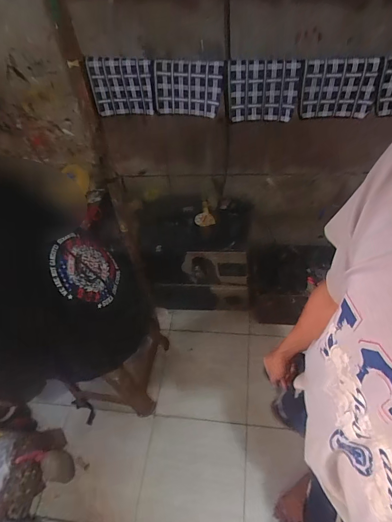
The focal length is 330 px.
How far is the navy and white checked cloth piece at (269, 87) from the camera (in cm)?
83.7
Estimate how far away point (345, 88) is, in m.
0.801
